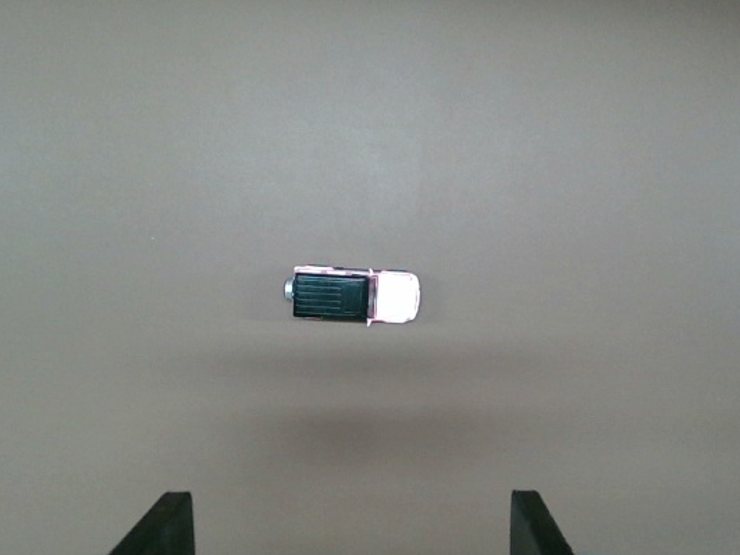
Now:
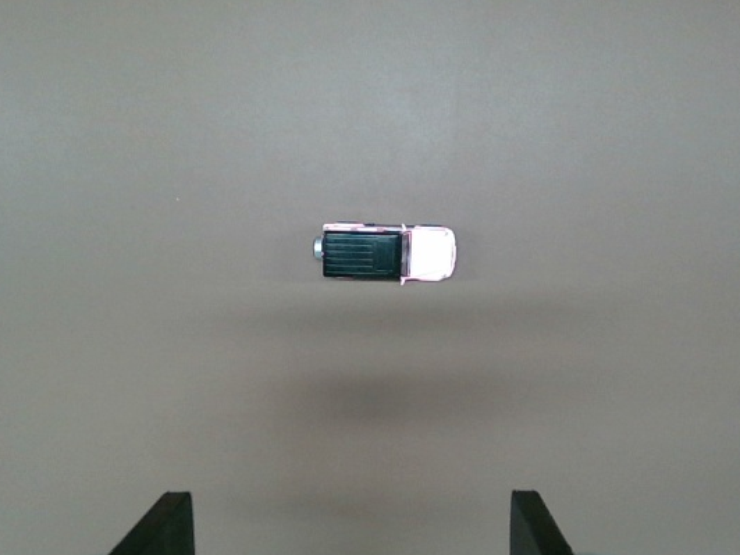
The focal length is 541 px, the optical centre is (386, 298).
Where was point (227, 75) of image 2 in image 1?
[208, 125]
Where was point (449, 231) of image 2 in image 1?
[414, 276]
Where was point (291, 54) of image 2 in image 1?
[269, 108]
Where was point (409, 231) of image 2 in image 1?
[376, 275]
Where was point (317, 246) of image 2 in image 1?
[288, 288]
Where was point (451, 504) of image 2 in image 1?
[412, 542]
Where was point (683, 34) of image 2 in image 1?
[624, 106]
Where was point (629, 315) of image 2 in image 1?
[580, 358]
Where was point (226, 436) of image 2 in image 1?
[189, 473]
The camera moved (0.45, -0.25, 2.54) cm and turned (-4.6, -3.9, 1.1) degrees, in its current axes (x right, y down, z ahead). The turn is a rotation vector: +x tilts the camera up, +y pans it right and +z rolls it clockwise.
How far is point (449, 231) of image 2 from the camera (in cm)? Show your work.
Match in image 1: (414, 276)
Lens distortion: small
Corrected for the turn = (414, 276) rotated by (4.6, 3.9, -1.1) degrees = (451, 231)
Parallax in x = 451 − 449 = 2 px, too small to triangulate
Estimated depth ≈ 49.7 cm
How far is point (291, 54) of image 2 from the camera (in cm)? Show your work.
Match in image 1: (269, 108)
Lens distortion: small
Corrected for the turn = (269, 108) rotated by (4.6, 3.9, -1.1) degrees = (300, 62)
Parallax in x = 300 − 291 = 9 px, too small to triangulate
Estimated depth ≈ 49.1 cm
